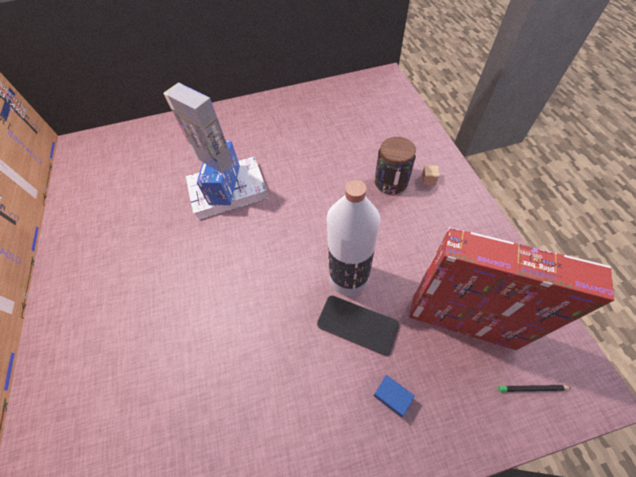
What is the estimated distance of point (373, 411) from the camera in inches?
24.08

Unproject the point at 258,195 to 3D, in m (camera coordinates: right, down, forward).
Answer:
(-0.152, -0.111, 0.860)

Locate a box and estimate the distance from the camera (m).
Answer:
[219, 182], 0.761 m

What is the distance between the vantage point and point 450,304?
58.5cm

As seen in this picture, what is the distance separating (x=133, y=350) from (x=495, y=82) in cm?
181.4

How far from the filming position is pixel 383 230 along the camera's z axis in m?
0.812

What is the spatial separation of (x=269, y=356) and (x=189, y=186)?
486 millimetres

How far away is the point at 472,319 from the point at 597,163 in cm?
197.1

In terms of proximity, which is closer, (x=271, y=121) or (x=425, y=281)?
(x=425, y=281)

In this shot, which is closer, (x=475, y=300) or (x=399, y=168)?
(x=475, y=300)

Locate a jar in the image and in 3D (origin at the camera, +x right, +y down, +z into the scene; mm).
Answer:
(394, 164), at (178, -171, 778)

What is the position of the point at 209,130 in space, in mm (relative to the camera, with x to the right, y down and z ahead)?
(-220, -218, 678)

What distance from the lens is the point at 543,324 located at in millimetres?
534

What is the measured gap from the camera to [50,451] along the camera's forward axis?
0.603 m

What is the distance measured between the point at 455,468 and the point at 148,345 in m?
0.619

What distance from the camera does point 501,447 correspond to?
574mm

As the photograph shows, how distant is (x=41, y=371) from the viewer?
0.677 meters

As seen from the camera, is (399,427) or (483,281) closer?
(483,281)

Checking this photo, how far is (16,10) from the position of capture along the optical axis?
0.777 m
